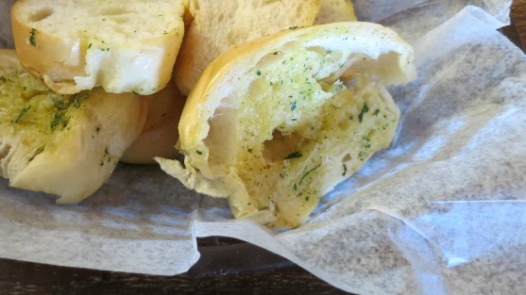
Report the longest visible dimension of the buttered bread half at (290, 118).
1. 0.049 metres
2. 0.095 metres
2
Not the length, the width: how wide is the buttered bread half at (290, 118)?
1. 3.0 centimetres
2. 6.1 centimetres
2
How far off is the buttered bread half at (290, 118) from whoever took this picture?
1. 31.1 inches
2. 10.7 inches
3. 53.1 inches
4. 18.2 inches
2
